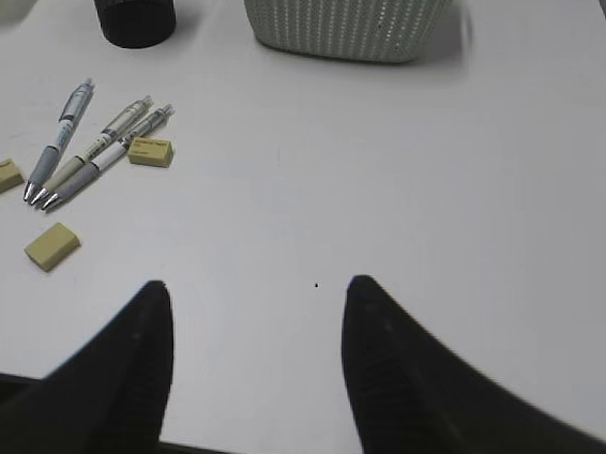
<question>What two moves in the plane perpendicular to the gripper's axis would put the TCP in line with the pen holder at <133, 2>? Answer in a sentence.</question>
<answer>The gripper should go 109 mm to the left and 46 mm up.</answer>
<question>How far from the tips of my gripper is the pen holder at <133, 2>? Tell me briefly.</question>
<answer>444 mm in a straight line.</answer>
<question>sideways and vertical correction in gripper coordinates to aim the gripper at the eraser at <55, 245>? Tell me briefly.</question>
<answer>Shift 141 mm to the left and 103 mm down.</answer>
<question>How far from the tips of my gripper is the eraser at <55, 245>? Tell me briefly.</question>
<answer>291 mm in a straight line.</answer>
